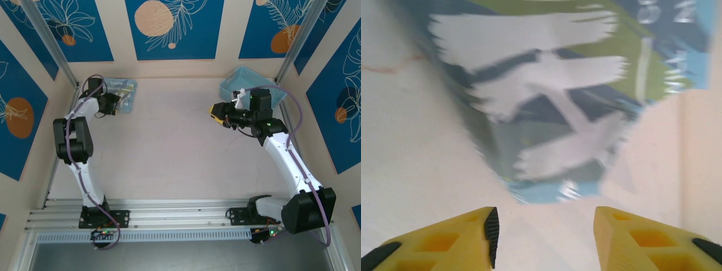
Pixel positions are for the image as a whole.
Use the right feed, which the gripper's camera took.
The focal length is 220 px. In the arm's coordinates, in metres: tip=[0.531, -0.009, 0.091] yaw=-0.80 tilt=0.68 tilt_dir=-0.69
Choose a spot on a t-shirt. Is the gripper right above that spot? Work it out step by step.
T-shirt: pixel (547, 113)
Spot straight below the gripper: (476, 159)
Offset right in the picture ≈ 0.033 m
Offset up in the picture ≈ 0.031 m
Picture right, in the arm's axes = (cos(yaw), sin(yaw)) = (cos(-0.80), sin(-0.80)) = (0.697, -0.717)
Picture up, in the arm's axes = (-sin(yaw), cos(yaw)) = (0.717, 0.697)
Move = offset right · picture right + offset up · picture up = 0.033 · (0.697, -0.717) + 0.031 · (0.717, 0.697) = (0.045, -0.002) m
New position = tip + move = (0.531, -0.009) + (0.045, -0.002) = (0.576, -0.011) m
Length of the move = √(0.045² + (-0.002)²) = 0.045 m
Lined up (within 0.02 m)? 0.045 ≥ 0.02, so no
